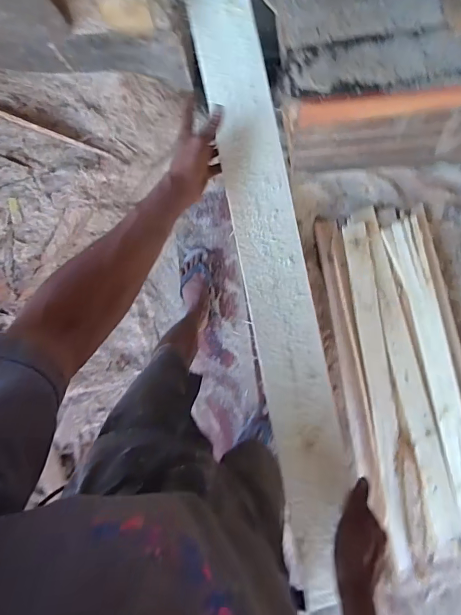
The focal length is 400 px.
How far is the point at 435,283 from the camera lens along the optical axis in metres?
1.407

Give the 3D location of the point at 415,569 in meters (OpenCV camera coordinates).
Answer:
(0.618, 0.801, 1.511)

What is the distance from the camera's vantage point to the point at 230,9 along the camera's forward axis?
50.0 centimetres

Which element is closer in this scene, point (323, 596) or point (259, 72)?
point (259, 72)

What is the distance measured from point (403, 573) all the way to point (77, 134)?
5.768 feet

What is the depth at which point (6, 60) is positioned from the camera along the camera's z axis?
981mm

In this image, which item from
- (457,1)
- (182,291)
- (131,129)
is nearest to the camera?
(457,1)

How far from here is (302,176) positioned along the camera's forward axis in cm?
137.5

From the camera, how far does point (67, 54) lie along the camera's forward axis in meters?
0.965

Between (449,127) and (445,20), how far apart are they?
37.8cm

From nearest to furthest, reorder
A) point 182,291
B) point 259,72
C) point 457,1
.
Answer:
1. point 259,72
2. point 457,1
3. point 182,291

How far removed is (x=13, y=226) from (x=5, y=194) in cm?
9.7

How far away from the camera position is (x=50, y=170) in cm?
118.6

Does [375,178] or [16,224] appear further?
[375,178]

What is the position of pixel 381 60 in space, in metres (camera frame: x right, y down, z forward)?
(0.329, -0.540, 0.732)

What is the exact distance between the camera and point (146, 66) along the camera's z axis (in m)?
1.076

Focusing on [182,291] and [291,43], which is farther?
[182,291]

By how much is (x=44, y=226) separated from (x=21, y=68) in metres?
0.456

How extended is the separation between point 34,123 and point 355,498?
1.221 meters

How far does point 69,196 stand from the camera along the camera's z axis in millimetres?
1210

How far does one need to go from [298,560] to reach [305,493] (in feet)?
0.311

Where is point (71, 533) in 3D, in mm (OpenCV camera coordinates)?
(-86, 116, 269)

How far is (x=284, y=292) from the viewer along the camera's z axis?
57.8cm
